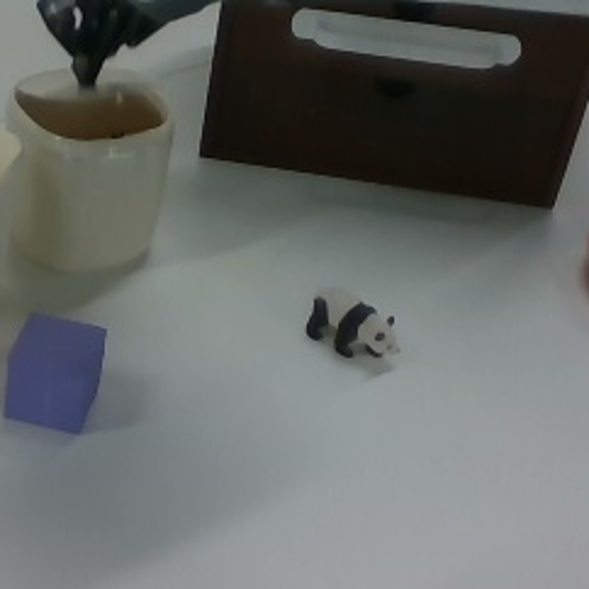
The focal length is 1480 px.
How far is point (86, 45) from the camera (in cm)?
117.8
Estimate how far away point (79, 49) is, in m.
1.17
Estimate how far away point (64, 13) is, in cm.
113.3
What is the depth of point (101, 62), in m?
1.20
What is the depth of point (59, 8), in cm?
112.6
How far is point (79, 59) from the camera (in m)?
1.20
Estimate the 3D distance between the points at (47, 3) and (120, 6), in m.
0.06
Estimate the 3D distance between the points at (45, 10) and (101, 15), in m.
0.04
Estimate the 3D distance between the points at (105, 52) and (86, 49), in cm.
1.7
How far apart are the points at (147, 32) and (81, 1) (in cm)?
8.7
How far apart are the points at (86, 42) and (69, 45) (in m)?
0.02
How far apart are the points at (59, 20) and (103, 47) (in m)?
0.07
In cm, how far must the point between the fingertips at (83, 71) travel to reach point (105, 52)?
4.1
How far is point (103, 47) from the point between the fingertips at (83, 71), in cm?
4.2
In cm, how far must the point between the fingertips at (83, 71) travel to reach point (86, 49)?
4.4
